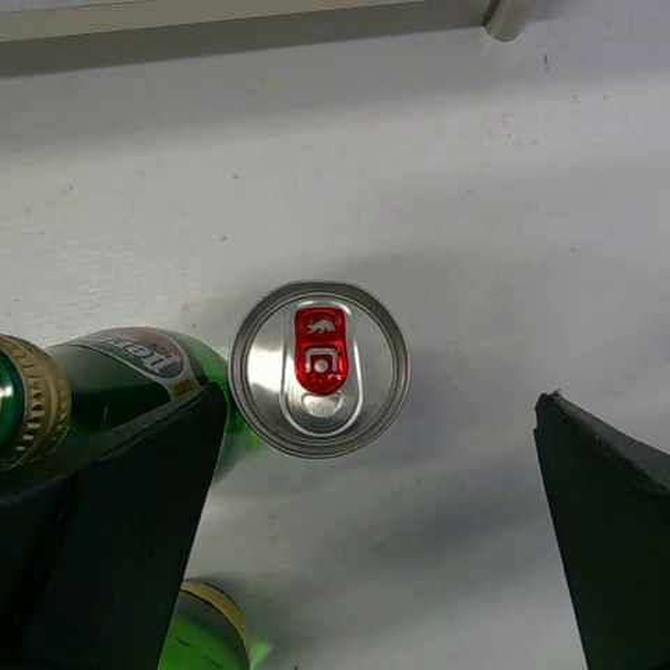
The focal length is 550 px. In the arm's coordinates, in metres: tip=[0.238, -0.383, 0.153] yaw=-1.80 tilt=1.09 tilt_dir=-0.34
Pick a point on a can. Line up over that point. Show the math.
Can: pixel (320, 373)
Going straight down, the gripper lands at: (373, 405)
Error right in the image ≈ -0.016 m
Error up in the image ≈ 0.008 m
Image right, in the arm's axes = (cos(yaw), sin(yaw)) = (cos(-1.80), sin(-1.80)) = (-0.227, -0.974)
Image up, in the arm's axes = (-sin(yaw), cos(yaw)) = (0.974, -0.227)
Move = error right · image right + error up · image up = -0.016 · (-0.227, -0.974) + 0.008 · (0.974, -0.227) = (0.011, 0.014) m
Goal = tip + move = (0.238, -0.383) + (0.011, 0.014) = (0.249, -0.369) m
Distance to move = √(0.011² + 0.014²) = 0.018 m
Lined up before moving (within 0.02 m)? 0.018 < 0.02, so yes
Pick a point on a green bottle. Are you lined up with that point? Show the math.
Green bottle: pixel (28, 401)
Going straight down, the gripper lands at: (373, 405)
Error right in the image ≈ -0.069 m
Error up in the image ≈ -0.006 m
Image right, in the arm's axes = (cos(yaw), sin(yaw)) = (cos(-1.80), sin(-1.80)) = (-0.227, -0.974)
Image up, in the arm's axes = (-sin(yaw), cos(yaw)) = (0.974, -0.227)
Move = error right · image right + error up · image up = -0.069 · (-0.227, -0.974) + (-0.006) · (0.974, -0.227) = (0.010, 0.069) m
Goal = tip + move = (0.238, -0.383) + (0.010, 0.069) = (0.248, -0.314) m
Distance to move = √(0.010² + 0.069²) = 0.070 m
Lined up (within 0.02 m)? 0.070 ≥ 0.02, so no
